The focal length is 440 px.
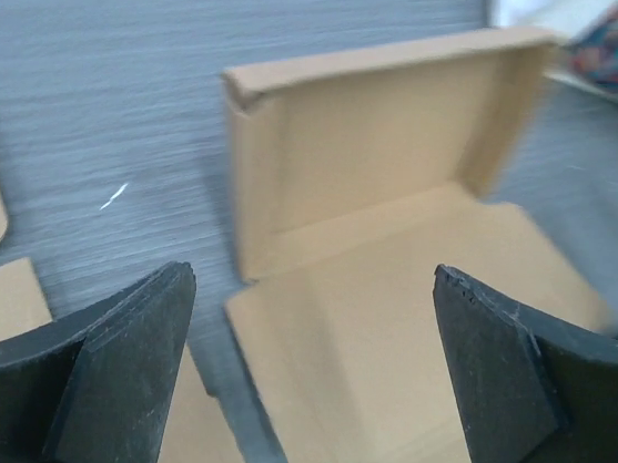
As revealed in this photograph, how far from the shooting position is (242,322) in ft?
0.910

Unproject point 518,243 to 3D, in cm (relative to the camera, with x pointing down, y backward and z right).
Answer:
(0.9, -34.6, 17.0)

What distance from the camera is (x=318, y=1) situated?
405 millimetres

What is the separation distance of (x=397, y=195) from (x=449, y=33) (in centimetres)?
21.0

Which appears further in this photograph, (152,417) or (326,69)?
(326,69)

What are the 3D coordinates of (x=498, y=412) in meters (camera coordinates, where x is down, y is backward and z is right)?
(0.041, -0.097, 0.043)

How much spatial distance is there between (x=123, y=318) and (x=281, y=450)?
0.193 m

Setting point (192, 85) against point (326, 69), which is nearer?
point (326, 69)

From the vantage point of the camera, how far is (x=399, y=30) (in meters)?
0.413

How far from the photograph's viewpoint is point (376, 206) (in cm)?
33.1

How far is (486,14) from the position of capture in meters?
0.452

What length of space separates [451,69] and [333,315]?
0.554 ft

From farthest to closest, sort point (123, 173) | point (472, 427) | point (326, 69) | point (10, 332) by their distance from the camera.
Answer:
point (123, 173), point (10, 332), point (326, 69), point (472, 427)

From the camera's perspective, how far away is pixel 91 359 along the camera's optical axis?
8.4 cm

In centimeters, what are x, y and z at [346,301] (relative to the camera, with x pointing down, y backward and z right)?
(4.8, -29.7, 2.6)

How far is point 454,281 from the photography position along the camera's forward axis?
12.8 cm

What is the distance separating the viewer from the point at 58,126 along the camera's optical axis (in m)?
0.303

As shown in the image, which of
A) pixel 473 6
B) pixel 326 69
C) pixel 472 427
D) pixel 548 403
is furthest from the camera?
pixel 473 6

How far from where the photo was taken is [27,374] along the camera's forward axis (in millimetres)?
66

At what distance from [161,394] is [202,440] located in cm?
13.0

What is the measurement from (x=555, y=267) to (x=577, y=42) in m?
0.225

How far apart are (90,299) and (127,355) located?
189 millimetres

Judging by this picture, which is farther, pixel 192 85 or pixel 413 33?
pixel 413 33
